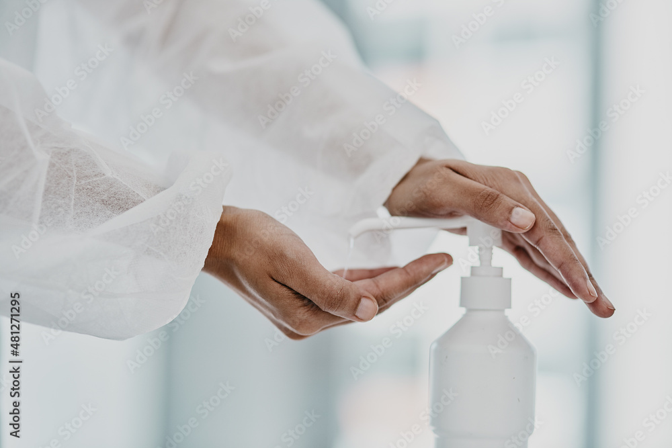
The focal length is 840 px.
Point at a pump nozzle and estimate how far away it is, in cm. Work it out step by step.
Pixel: (478, 235)
Opposite edges: (365, 219), (509, 286)
Apparent size = sqrt((509 - 365)^2 + (286 - 219)^2) = 159 px
Actual size: about 10.5 cm
Depth = focal length * actual size / apparent size = 840 * 10.5 / 159 = 55.5 cm
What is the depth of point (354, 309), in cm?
53.1
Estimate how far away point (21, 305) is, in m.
0.469
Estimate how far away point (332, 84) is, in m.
0.690
